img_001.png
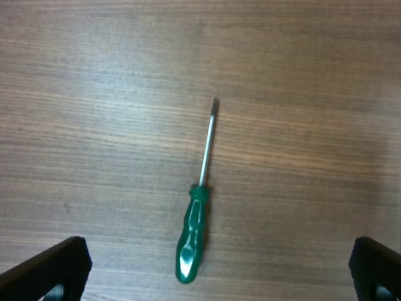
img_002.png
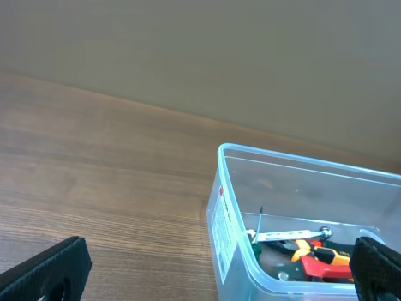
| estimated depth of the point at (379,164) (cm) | 66.3 |
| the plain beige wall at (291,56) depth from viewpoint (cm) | 56.8 |
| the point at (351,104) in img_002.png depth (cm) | 62.3 |
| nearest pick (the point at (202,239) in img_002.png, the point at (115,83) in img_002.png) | point at (202,239) in img_002.png |
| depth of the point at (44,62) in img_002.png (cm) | 57.3 |
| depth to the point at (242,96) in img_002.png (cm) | 61.2 |
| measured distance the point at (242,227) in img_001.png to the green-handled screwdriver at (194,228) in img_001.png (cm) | 3.7 |
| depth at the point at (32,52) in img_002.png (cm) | 56.3 |
